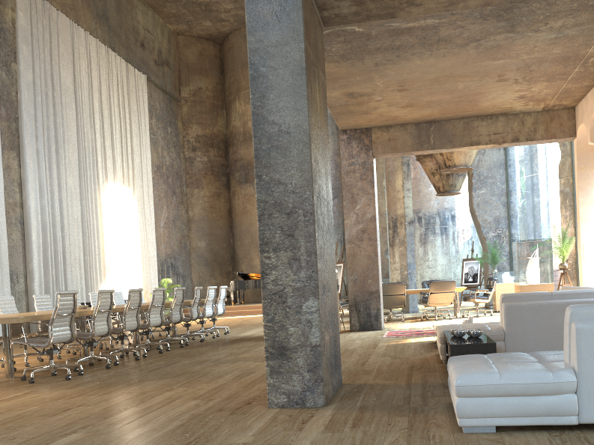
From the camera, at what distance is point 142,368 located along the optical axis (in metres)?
8.09

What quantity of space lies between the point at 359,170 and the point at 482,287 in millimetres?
15362

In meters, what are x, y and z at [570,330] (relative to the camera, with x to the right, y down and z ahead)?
(1.62, 0.64, 3.82)

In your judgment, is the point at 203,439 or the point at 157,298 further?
the point at 157,298

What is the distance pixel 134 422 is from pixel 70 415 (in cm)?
75

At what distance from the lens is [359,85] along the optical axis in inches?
396

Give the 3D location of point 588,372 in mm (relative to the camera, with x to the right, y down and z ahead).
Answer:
(1656, 849, 3647)

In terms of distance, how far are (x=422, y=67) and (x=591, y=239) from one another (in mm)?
5003

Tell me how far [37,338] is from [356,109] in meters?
6.35

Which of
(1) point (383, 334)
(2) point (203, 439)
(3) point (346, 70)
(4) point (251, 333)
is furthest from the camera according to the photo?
(4) point (251, 333)

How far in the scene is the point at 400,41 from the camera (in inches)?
331

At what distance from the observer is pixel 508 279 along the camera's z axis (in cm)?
2565

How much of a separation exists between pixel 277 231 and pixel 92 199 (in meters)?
15.4

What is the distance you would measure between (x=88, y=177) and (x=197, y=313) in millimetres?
8493

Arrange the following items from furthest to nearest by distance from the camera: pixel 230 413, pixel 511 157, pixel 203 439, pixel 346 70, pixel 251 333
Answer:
pixel 511 157 → pixel 251 333 → pixel 346 70 → pixel 230 413 → pixel 203 439

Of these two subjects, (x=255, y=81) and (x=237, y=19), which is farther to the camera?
(x=237, y=19)

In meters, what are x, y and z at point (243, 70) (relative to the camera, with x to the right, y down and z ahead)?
(-2.16, -6.14, 27.80)

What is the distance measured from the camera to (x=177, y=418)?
15.5ft

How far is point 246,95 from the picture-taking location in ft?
90.7

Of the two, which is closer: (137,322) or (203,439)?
(203,439)

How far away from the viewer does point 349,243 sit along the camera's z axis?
497 inches

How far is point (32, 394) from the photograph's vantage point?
21.0ft

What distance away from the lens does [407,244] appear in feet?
60.4
